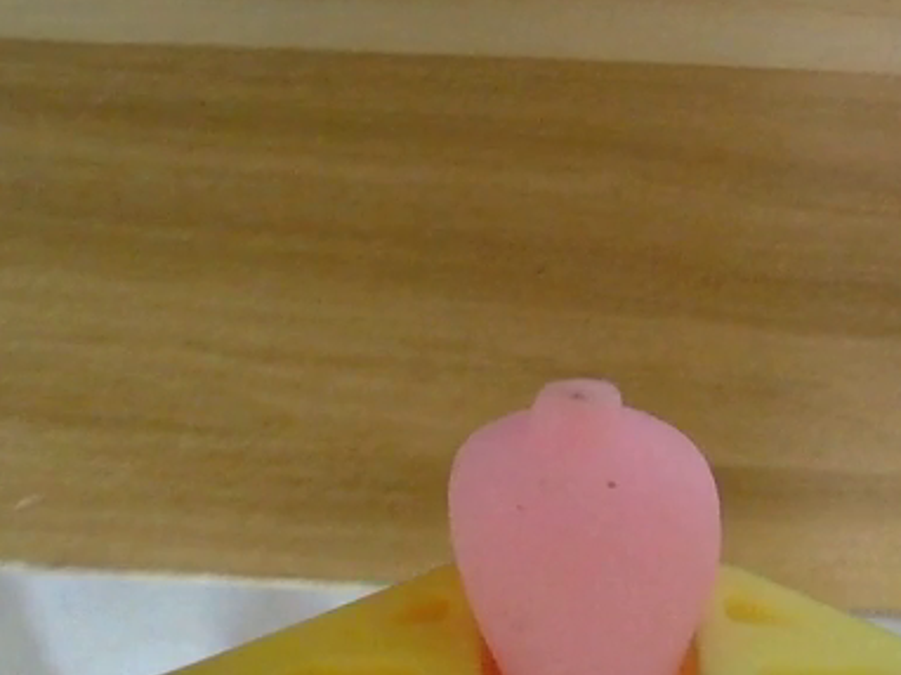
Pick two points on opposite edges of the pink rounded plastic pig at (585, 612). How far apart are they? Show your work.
Real size: about 1.9 cm
Edge pixels: (472, 612), (704, 612)
Apparent size = 704 - 472 = 232 px
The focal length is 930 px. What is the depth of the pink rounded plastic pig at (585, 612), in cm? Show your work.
Depth = focal length * real size / apparent size = 930 * 1.9 / 232 = 7.6 cm
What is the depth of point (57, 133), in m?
0.137
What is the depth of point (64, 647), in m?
0.262
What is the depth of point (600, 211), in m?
0.125
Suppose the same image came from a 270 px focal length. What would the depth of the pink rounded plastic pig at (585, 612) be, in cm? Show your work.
Depth = focal length * real size / apparent size = 270 * 1.9 / 232 = 2.2 cm
